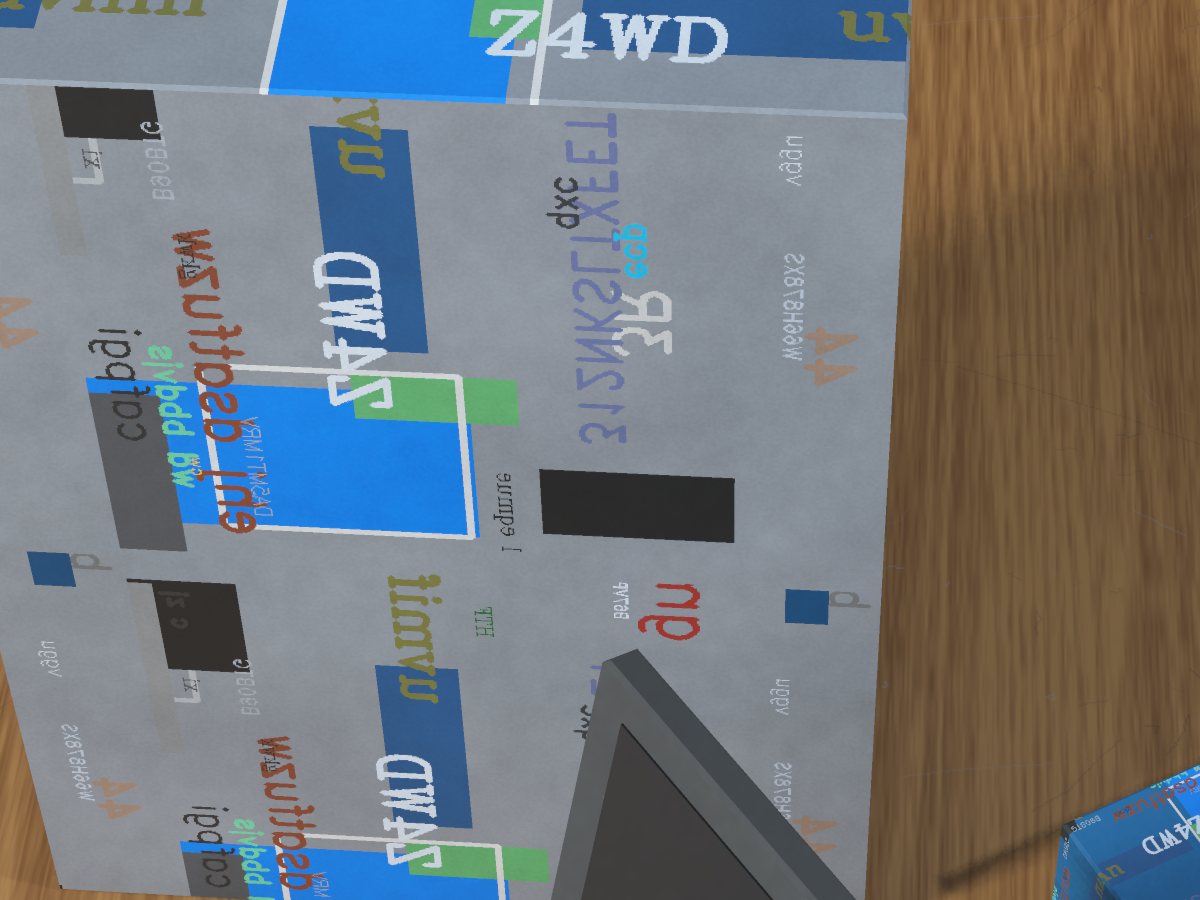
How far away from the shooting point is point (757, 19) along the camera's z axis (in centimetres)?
65.1

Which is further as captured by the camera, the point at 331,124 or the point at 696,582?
the point at 696,582

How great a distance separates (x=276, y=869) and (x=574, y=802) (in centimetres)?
18.0

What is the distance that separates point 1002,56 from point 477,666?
1.147ft

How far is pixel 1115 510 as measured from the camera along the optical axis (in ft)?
3.022

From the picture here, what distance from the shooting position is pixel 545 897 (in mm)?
834

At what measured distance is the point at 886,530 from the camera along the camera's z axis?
919mm

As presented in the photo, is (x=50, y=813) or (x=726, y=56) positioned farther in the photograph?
(x=50, y=813)

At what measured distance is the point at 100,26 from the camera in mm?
655

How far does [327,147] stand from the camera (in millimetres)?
652

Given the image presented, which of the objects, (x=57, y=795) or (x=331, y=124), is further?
(x=57, y=795)

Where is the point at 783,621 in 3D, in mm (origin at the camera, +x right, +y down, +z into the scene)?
(39, 37, 747)

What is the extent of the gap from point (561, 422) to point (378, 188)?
0.236 feet

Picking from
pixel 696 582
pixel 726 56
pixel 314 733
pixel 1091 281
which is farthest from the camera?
pixel 1091 281

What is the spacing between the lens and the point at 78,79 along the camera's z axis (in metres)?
0.645

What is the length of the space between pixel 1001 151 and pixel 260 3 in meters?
0.397

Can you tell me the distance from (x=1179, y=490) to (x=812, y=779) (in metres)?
0.184

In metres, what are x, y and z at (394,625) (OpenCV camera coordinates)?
(-0.045, 0.038, 0.759)

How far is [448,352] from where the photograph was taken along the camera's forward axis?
2.269ft

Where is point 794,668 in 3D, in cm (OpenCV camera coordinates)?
(4.2, 4.8, 75.9)

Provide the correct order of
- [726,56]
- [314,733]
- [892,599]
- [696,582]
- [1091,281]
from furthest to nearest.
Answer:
[1091,281] > [892,599] > [314,733] > [696,582] > [726,56]

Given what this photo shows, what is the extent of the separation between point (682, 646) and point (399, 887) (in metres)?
0.121

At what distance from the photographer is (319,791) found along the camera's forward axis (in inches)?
31.86
